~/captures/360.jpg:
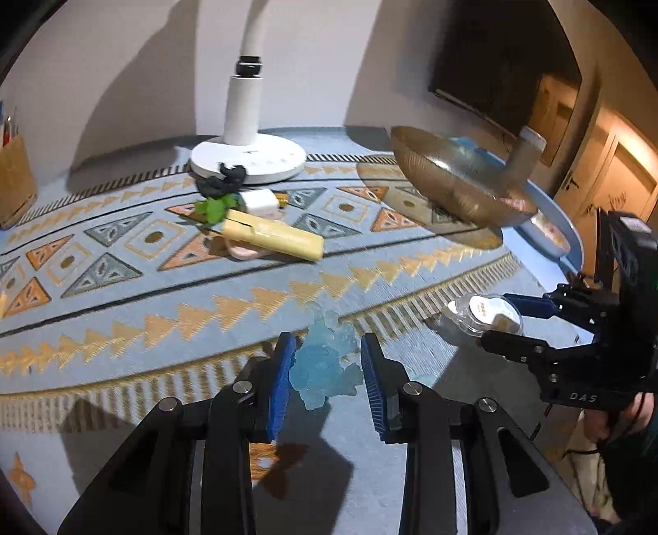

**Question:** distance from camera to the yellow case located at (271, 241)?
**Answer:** 181 mm

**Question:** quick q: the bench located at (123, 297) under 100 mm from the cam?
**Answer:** no

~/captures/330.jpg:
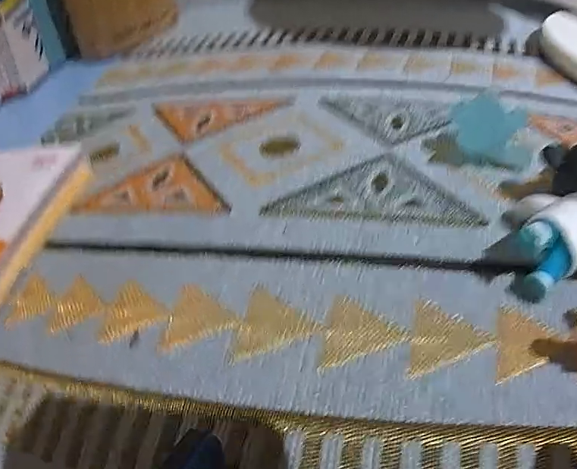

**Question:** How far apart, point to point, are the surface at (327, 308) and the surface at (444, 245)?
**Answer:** 48 mm

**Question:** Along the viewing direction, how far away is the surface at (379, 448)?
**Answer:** 111 mm

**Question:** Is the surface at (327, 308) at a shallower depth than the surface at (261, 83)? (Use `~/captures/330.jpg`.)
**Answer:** yes

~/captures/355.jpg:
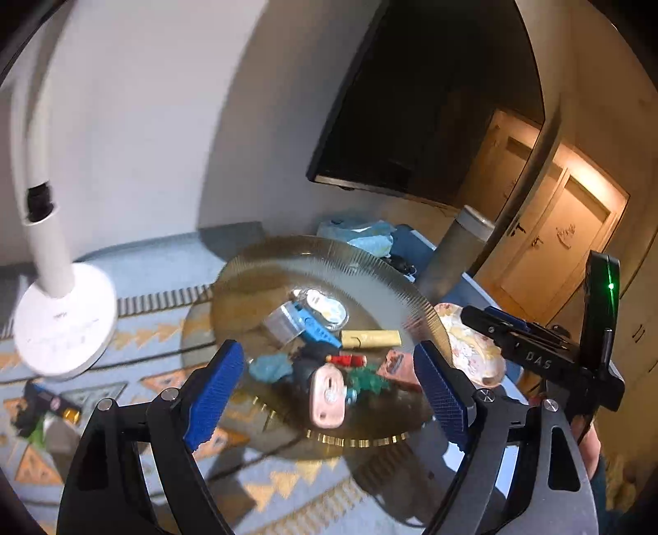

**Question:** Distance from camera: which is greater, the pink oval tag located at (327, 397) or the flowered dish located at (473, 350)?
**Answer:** the flowered dish

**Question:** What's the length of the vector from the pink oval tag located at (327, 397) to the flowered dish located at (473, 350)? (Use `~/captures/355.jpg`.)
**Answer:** 333 mm

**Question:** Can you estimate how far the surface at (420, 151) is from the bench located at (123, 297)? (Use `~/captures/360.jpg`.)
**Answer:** 471 mm

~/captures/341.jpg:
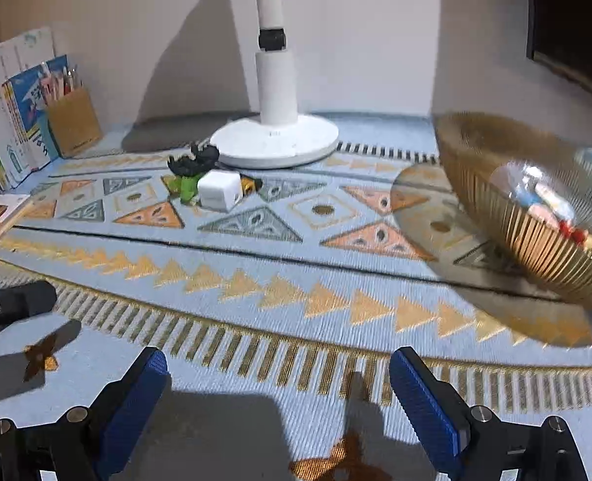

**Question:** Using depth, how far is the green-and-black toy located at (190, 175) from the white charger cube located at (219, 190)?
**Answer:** 38 mm

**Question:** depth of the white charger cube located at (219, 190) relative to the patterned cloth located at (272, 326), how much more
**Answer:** 77 mm

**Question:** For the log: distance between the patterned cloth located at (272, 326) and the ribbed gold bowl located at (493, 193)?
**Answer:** 146 mm

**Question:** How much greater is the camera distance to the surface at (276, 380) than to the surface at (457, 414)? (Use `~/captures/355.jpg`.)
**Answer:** 140 mm

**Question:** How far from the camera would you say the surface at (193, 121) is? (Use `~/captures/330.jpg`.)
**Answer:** 245 mm

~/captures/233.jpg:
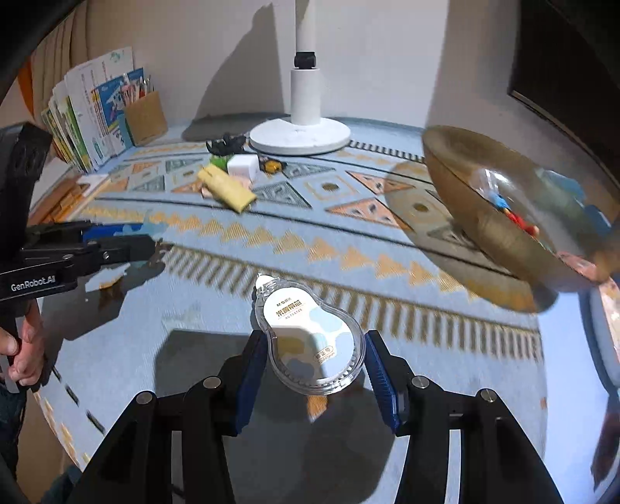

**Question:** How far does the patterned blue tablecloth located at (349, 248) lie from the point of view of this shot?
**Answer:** 191 mm

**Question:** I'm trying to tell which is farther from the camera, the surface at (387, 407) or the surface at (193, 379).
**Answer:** the surface at (193, 379)

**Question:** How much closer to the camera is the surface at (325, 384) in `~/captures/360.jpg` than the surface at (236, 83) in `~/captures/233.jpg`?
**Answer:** 250 mm

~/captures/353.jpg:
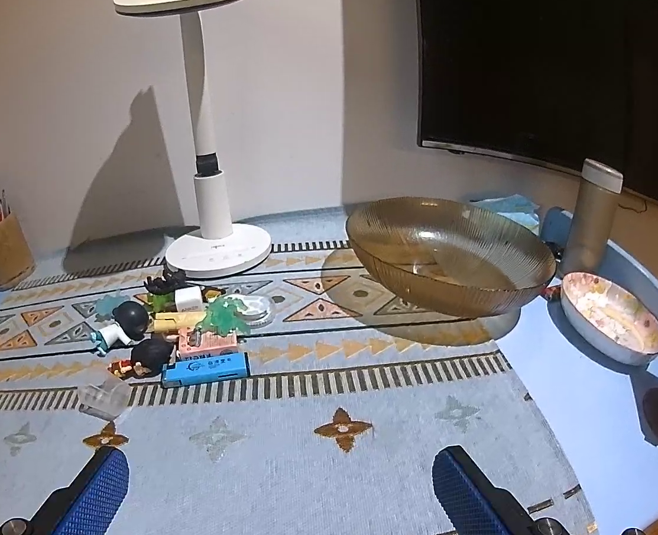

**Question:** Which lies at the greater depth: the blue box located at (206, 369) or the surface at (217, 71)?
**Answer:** the surface at (217, 71)

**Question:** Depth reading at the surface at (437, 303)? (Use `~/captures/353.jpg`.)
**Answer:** 357 mm

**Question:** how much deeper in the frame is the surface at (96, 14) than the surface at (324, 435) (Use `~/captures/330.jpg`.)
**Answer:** 213 mm

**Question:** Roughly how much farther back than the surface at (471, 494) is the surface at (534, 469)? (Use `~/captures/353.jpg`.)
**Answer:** 149 mm

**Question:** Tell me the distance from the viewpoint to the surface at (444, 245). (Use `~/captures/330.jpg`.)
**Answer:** 157 mm

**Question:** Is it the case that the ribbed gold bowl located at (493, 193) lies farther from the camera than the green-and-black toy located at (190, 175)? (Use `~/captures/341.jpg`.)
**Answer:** no

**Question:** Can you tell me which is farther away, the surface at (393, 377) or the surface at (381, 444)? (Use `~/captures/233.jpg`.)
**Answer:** the surface at (381, 444)

